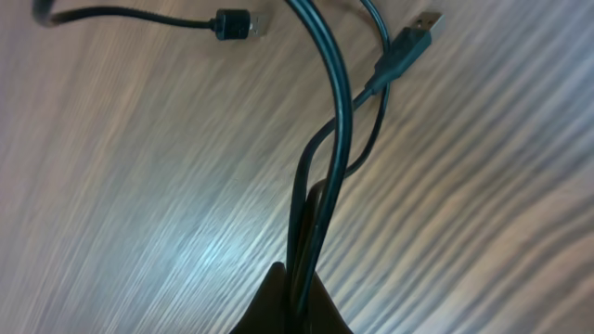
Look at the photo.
[request] what is distance of the spot at pixel <400, 60> to the camera
(in cm) Round it. Write numbers in words.
[reply] Fifteen centimetres.
[request] The spot at pixel <400, 60> and the spot at pixel <260, 111>: distance? (in cm) Round it. Write numbers in words.
[reply] Eight centimetres.
[request] depth of the spot at pixel <507, 150>
(in cm) Round it. Write numbers in words.
[reply] Fifteen centimetres.
[request] From where this photo was taken, how far away is the spot at pixel <260, 111>? (in cm) Round it. Write numbers in words.
[reply] Eighteen centimetres.
[request] Quick one: depth of the spot at pixel <475, 240>? (in cm) Round it. Write numbers in words.
[reply] Sixteen centimetres.
[request] Given 10 centimetres, is the spot at pixel <261, 131> nearer the camera than that?
[reply] No.
[request] Estimate the camera's range to the spot at pixel <527, 20>. (in cm) Round it. Write numbers in words.
[reply] Fourteen centimetres.
